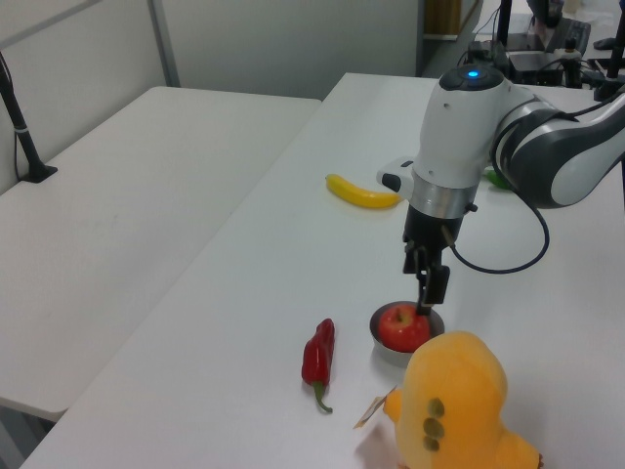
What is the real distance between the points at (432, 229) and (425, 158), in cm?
9.8
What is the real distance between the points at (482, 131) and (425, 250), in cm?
19.5
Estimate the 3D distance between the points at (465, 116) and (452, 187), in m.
0.10
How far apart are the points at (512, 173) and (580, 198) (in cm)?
8.0
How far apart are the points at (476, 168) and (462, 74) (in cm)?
11.5
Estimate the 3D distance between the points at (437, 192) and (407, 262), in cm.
20.4
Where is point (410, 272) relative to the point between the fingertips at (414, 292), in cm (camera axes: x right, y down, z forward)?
0.0, -2.9, 3.3
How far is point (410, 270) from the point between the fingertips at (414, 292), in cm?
4.4
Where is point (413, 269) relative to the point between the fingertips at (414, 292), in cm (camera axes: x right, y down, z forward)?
0.4, -3.4, 2.9
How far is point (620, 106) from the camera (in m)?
0.65
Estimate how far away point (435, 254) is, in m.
0.80
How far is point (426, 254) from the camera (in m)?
0.81
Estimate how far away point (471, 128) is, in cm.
68.2
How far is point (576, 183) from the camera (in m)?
0.65
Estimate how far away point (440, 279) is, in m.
0.79
